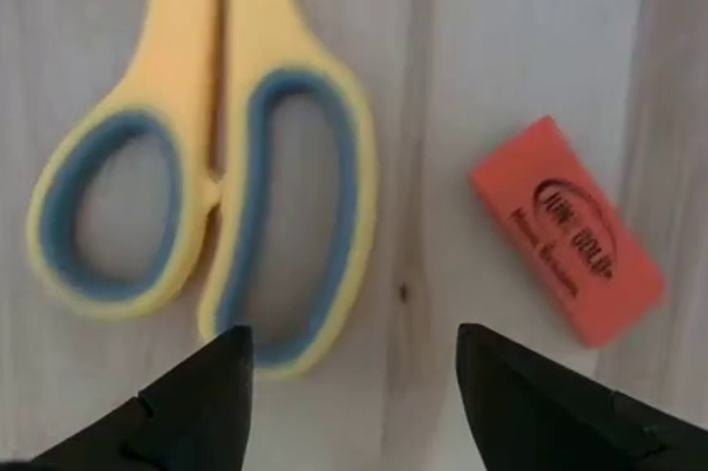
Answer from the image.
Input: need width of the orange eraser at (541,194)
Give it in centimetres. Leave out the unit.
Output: 2.0
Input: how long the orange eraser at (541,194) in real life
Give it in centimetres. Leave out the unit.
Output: 4.7
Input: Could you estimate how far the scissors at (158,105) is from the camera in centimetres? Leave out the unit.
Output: 10.9
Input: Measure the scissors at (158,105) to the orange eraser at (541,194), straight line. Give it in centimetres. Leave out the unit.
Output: 8.1
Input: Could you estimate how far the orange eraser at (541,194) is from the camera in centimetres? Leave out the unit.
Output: 11.1
